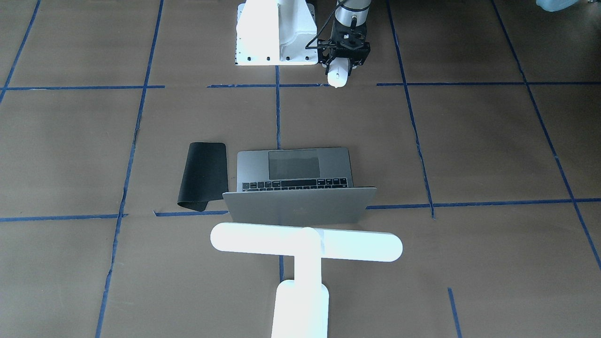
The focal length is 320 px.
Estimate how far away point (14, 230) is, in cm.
78.4
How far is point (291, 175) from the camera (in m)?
0.868
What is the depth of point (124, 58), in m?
1.015
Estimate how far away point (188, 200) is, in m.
0.824
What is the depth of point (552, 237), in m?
0.842
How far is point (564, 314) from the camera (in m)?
0.764
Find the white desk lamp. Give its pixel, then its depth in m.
(301, 306), 0.422 m
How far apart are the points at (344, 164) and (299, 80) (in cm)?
31.7
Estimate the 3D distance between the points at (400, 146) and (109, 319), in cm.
84.1
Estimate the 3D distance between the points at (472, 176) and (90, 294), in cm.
99.5
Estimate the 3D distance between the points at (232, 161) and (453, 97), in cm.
70.8
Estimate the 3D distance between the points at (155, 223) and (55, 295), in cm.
25.5
